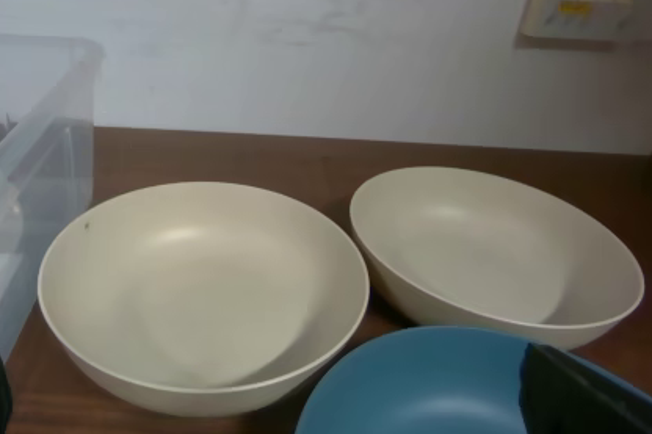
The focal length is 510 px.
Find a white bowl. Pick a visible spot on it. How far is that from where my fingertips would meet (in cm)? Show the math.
Where the fingertips would meet: pixel (251, 377), depth ≈ 9.5 cm
White bowl: pixel (202, 279), depth ≈ 37.8 cm
Forward = object depth - fingertip depth = 37.8 - 9.5 = 28.3 cm
Right of the fingertips ≈ -3.7 cm
Down from the fingertips ≈ 3.1 cm
Total distance = √(forward² + right² + down²) = √(28.3² + (-3.7)² + 3.1²) = 28.7 cm
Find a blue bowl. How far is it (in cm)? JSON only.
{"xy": [411, 411], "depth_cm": 27.3}
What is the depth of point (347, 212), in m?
0.48
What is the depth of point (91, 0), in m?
0.55
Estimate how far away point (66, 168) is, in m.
0.37
